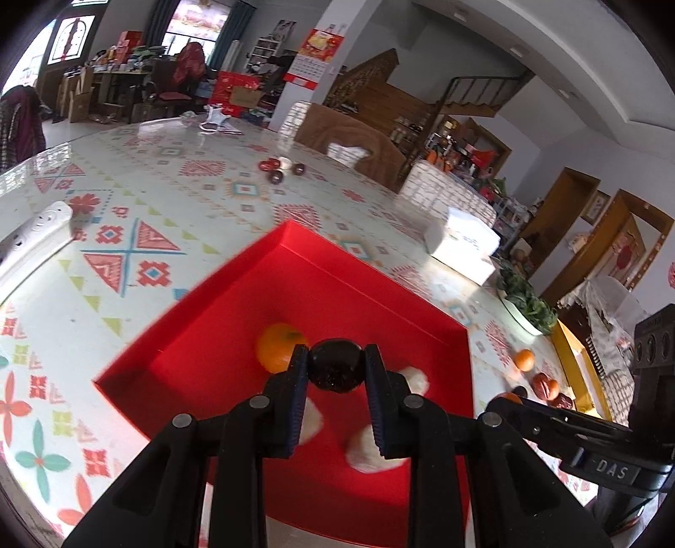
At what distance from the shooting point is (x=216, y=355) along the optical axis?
159 millimetres

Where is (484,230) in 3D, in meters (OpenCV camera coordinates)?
(0.295, -0.106, 0.449)

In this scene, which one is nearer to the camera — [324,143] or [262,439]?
[262,439]

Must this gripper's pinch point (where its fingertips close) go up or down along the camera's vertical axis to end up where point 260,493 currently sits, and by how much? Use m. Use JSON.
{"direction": "down", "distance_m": 0.019}

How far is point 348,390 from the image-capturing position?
0.379ft

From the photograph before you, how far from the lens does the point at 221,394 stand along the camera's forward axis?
142 mm

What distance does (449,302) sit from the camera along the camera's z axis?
36.9 cm

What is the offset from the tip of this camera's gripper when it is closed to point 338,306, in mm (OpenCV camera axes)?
(2, -13, 119)

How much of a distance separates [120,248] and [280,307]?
166mm

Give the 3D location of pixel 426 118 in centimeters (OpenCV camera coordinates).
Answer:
(145.7, -268.5, 339.2)

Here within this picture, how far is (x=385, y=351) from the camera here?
0.233 metres

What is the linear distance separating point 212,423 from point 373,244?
352mm

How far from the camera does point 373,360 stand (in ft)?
0.349

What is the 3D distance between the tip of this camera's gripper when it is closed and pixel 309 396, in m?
0.062

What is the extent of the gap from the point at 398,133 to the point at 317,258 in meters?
3.518

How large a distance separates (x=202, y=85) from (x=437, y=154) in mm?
3075

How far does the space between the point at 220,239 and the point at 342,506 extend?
259mm

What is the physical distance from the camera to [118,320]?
13.8cm

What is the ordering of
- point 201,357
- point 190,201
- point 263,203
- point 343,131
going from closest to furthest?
point 201,357 → point 190,201 → point 263,203 → point 343,131

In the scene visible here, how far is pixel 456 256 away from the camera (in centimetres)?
44.8

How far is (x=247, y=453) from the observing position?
0.184 ft

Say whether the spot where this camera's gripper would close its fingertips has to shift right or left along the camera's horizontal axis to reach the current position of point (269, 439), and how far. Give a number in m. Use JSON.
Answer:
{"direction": "left", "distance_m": 0.020}

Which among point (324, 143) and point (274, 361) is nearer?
point (274, 361)

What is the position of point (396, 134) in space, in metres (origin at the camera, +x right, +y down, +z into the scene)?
(0.812, -2.018, 3.022)

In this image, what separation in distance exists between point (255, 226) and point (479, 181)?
3.019 m

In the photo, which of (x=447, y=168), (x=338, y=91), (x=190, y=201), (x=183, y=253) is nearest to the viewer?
(x=183, y=253)

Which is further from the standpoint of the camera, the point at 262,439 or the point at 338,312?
the point at 338,312
